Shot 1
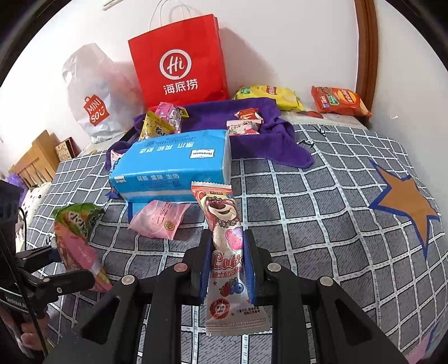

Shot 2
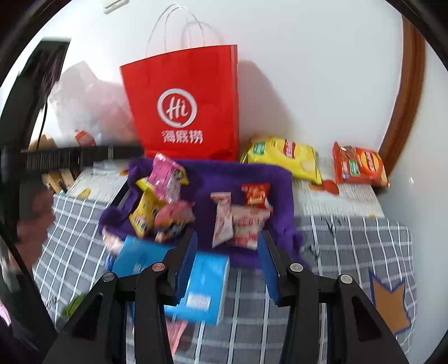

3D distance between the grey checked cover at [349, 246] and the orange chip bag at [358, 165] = 0.229 meters
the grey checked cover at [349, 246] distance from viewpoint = 0.241 meters
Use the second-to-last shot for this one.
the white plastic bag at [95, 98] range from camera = 0.327 meters
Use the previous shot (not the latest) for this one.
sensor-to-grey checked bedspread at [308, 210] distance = 0.183 meters
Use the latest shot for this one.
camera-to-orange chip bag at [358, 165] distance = 0.349 meters
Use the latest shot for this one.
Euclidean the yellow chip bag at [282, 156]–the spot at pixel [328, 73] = 0.240 meters
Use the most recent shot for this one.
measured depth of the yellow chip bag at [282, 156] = 0.366 meters
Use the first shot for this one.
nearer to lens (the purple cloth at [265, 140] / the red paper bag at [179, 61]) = the purple cloth
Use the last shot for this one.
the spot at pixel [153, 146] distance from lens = 0.375 meters
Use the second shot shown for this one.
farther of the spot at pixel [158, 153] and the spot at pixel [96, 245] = the spot at pixel [158, 153]
